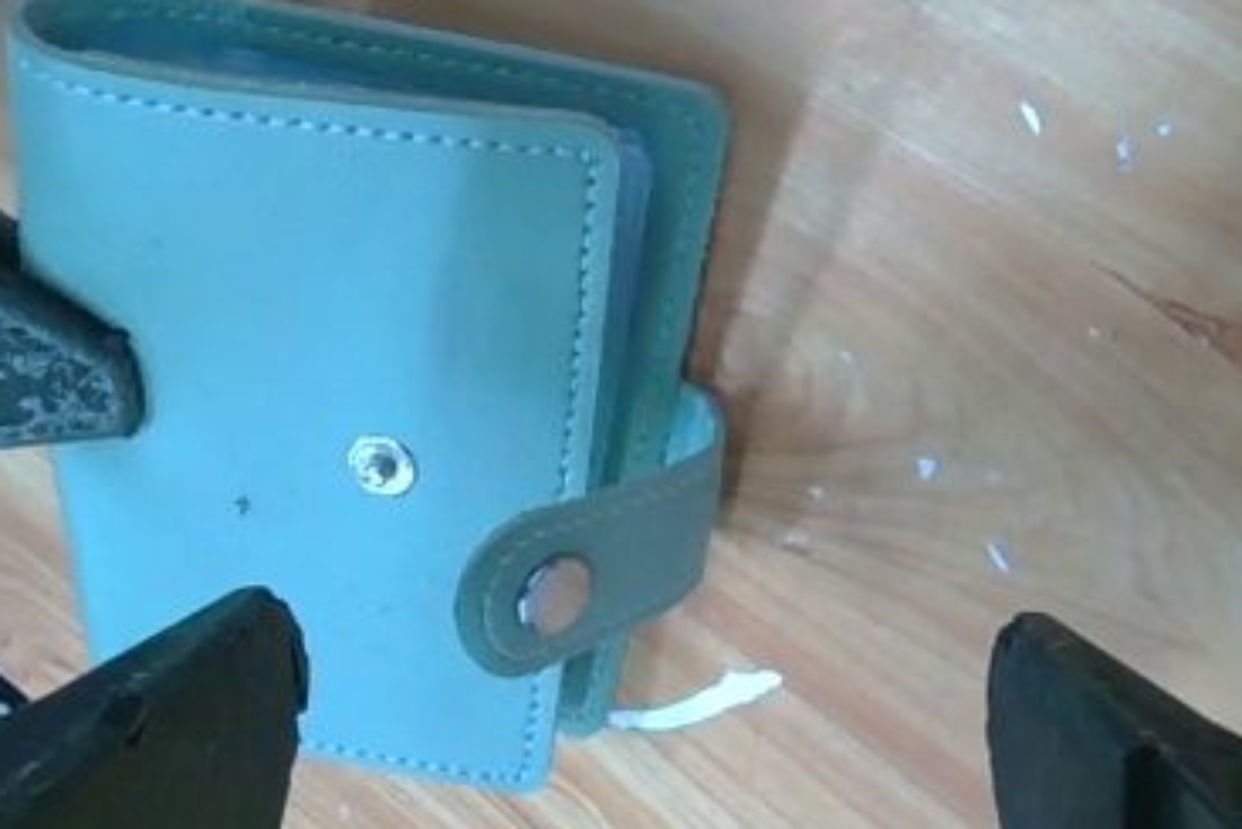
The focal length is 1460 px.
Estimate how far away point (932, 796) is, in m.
0.20
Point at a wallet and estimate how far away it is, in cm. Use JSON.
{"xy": [377, 214], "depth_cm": 16.7}
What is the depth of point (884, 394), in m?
0.18
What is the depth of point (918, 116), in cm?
16.6
